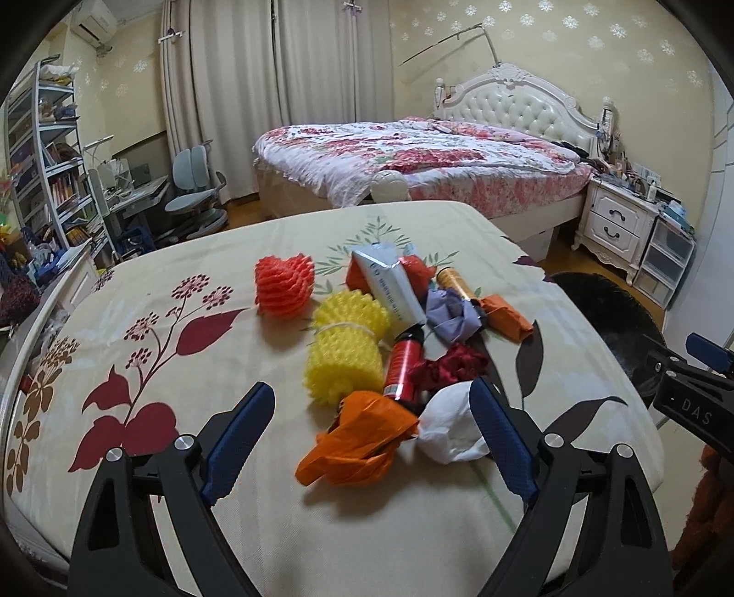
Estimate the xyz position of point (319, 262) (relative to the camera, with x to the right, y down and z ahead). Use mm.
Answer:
(-57, -54, 323)

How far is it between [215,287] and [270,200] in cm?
184.5

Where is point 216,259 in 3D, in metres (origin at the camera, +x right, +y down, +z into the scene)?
(-0.220, -0.072, 0.360)

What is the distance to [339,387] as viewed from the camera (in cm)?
16.7

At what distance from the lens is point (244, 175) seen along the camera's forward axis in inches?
95.11

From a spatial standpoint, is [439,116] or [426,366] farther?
[439,116]

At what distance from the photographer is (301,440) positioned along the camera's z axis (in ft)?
0.533

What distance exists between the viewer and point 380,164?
69.4cm

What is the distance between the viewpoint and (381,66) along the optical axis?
233.4 centimetres

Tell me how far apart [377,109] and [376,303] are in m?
3.367

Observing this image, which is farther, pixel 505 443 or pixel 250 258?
pixel 250 258

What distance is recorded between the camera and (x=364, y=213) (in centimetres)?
43.5

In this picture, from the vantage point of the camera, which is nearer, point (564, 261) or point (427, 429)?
point (427, 429)

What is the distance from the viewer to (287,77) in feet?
6.531

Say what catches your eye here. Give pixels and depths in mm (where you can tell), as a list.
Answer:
- folded orange packet [507, 317]: 218 mm
- yellow foam net [345, 354]
- lilac paper wad [451, 312]: 219 mm
- white-grey tube [393, 286]: 212 mm
- table [161, 284]: 322 mm
- dark red crumpled wrapper [451, 368]: 177 mm

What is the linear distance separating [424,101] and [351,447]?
354.0 cm

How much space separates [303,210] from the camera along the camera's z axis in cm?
111.3

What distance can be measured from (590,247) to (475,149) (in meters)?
1.196
